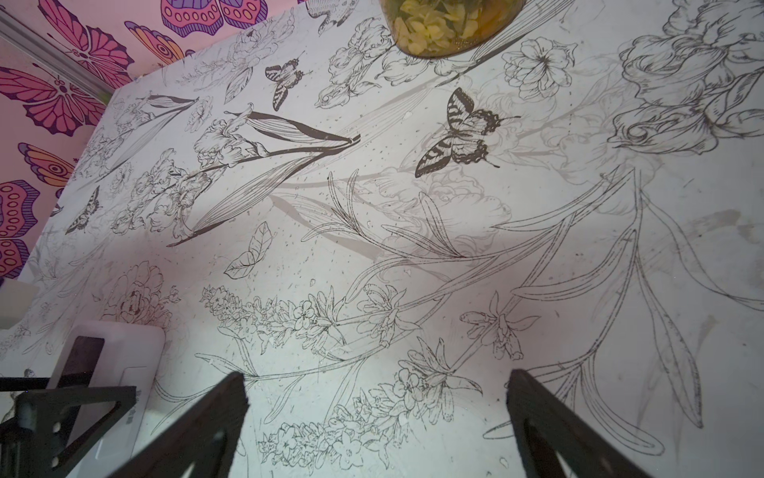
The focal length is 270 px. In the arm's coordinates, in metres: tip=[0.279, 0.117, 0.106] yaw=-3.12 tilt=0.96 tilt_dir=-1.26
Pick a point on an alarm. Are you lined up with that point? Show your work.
Alarm: at (120, 373)
Spot straight below the gripper: (433, 379)
Gap right in the image ≈ -0.275 m
Gap up in the image ≈ 0.001 m
Image right, in the arm's axes = (cos(yaw), sin(yaw)) = (cos(-3.12), sin(-3.12)) = (-1.000, -0.022)
Image up, in the arm's axes = (-sin(yaw), cos(yaw)) = (0.022, -1.000)
Move = gap right × image right + gap up × image up = -0.275 × (-1.000, -0.022) + 0.001 × (0.022, -1.000) = (0.275, 0.005) m
Goal = tip + move = (0.279, 0.117) + (0.275, 0.005) = (0.554, 0.122) m
Length of the move = √(0.275² + 0.005²) = 0.275 m
Lined up (within 0.02 m)? 0.275 ≥ 0.02, so no
